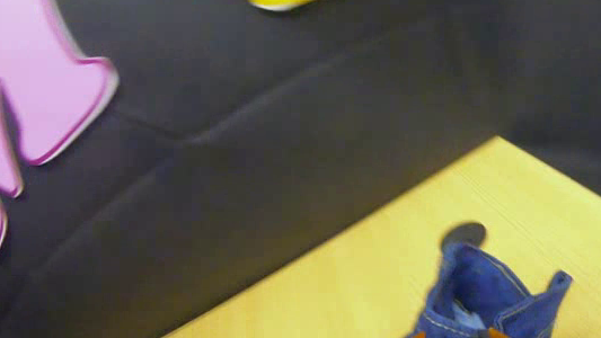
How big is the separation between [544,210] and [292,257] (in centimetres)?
33.8

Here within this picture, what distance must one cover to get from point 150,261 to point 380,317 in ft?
1.05

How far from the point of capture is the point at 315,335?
0.37 m

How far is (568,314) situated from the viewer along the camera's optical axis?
0.21m

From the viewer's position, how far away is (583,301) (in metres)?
0.21

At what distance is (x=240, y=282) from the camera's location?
1.639 ft

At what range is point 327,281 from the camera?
0.43m

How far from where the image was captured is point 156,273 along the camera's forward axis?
1.540 feet

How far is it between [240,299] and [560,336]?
16.70 inches

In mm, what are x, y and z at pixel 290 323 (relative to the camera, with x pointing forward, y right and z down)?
(409, -27, 210)

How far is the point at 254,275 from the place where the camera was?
500 millimetres

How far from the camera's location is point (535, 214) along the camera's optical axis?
32.0 cm

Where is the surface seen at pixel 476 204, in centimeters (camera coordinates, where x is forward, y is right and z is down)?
(39.1, 20.8, 4.9)
